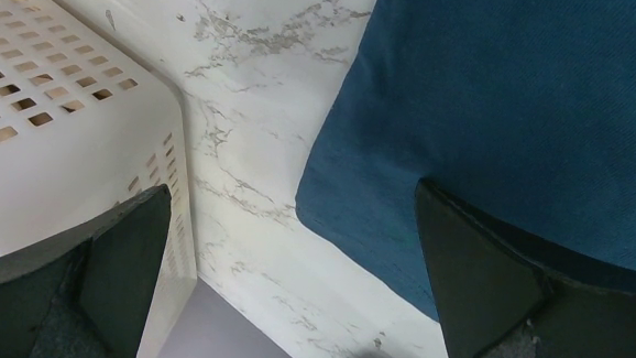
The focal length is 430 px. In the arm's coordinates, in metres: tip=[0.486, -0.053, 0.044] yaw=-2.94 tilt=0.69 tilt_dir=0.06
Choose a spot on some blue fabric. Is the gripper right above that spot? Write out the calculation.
Blue fabric: at (494, 80)
Where the gripper would land: (335, 148)
Gap right in the picture ≈ 0.044 m
Gap up in the picture ≈ 0.052 m
Picture right, in the arm's axes = (cos(yaw), sin(yaw)) = (cos(-2.94), sin(-2.94)) = (-0.980, -0.200)
Picture up, in the arm's axes = (-sin(yaw), cos(yaw)) = (0.200, -0.980)
Move = gap right × picture right + gap up × picture up = 0.044 × (-0.980, -0.200) + 0.052 × (0.200, -0.980) = (-0.033, -0.060) m
New position = tip + move = (0.486, -0.053) + (-0.033, -0.060) = (0.453, -0.113) m
Distance to move = √((-0.033)² + (-0.060)²) = 0.068 m
Lined up (within 0.02 m)? 0.068 ≥ 0.02, so no
